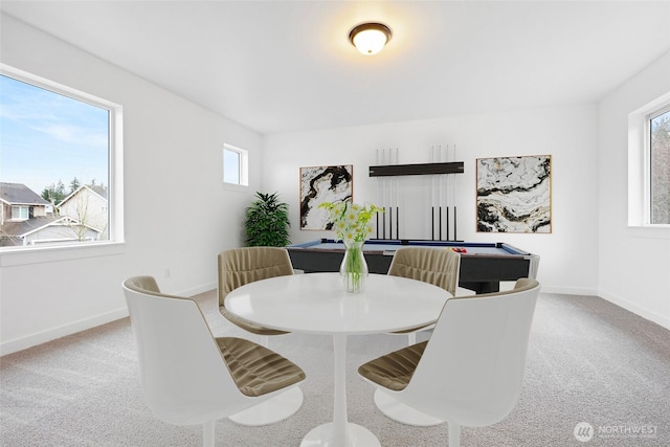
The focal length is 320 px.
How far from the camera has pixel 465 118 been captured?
482 cm

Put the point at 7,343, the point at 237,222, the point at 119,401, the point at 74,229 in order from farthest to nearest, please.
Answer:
1. the point at 237,222
2. the point at 74,229
3. the point at 7,343
4. the point at 119,401

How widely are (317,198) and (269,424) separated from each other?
4.23m

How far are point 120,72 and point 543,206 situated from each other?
5.43 m

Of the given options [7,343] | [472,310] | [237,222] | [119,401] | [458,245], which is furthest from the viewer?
[237,222]

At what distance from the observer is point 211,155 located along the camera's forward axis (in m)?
4.67

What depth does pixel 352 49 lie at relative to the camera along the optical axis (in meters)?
2.87

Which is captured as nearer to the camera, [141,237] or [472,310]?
[472,310]

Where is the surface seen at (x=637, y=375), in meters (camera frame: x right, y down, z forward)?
(2.00, 1.00, 2.13)

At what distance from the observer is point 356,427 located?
1.59 meters

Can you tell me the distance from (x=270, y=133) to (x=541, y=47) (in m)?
4.26

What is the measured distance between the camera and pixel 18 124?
8.73 ft

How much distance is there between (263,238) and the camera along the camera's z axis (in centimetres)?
507

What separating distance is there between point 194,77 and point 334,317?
338 cm

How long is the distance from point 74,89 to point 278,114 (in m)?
2.43

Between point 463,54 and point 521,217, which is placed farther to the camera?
point 521,217

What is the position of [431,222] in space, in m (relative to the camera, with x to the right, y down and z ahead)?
(1.49, -0.02, 4.94)

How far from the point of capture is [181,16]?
2.40m

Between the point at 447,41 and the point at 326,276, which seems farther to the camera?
the point at 447,41

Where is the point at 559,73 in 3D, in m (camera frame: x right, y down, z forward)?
(2.37, -1.58, 3.40)

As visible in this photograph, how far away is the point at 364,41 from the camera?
257cm

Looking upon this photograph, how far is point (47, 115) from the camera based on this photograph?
287cm

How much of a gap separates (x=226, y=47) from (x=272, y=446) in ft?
9.83
